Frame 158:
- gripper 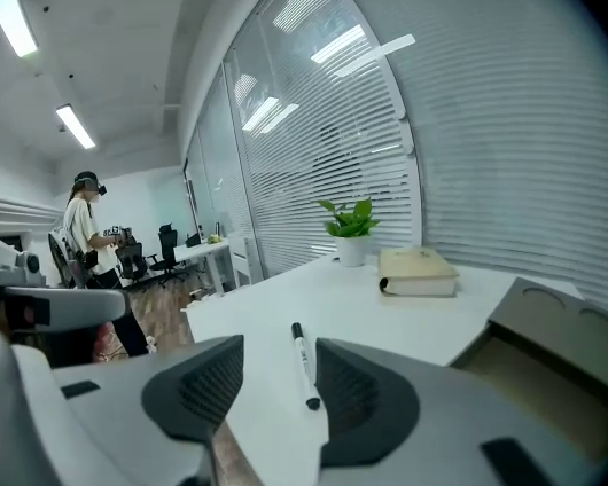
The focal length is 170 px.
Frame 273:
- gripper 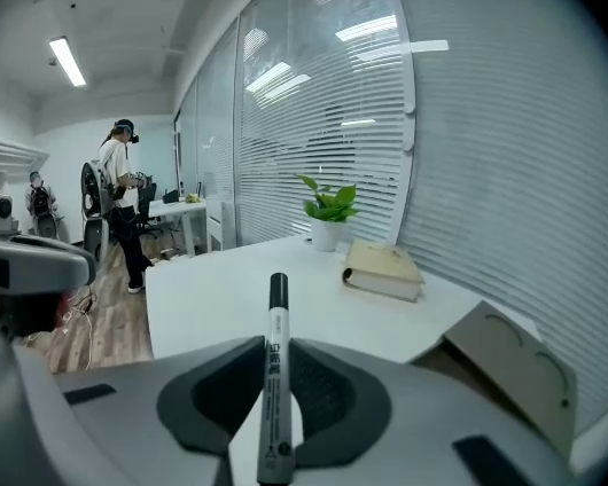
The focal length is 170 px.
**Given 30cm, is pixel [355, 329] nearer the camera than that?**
yes

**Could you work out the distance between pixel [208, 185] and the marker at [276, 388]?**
184.3cm

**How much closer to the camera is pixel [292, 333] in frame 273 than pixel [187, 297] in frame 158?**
184.2cm

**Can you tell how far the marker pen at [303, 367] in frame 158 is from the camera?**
19.3cm

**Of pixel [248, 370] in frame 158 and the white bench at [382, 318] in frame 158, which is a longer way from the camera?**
the white bench at [382, 318] in frame 158

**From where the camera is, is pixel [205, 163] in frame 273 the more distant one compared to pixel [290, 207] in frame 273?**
yes

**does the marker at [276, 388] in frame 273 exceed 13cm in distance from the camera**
no

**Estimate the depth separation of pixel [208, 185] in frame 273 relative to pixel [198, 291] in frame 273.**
125.2cm

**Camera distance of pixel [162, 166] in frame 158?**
283.2cm

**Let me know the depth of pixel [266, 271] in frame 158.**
133.0cm

